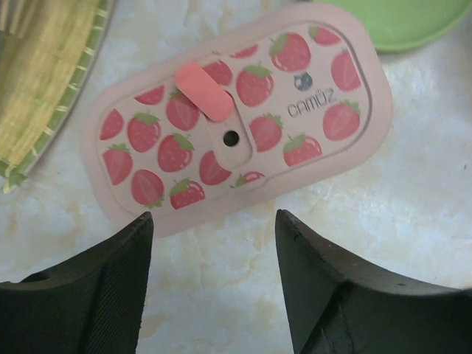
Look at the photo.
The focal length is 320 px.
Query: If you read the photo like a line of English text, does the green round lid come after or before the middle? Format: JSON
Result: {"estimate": "after"}
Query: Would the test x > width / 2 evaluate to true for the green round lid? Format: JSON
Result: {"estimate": "yes"}
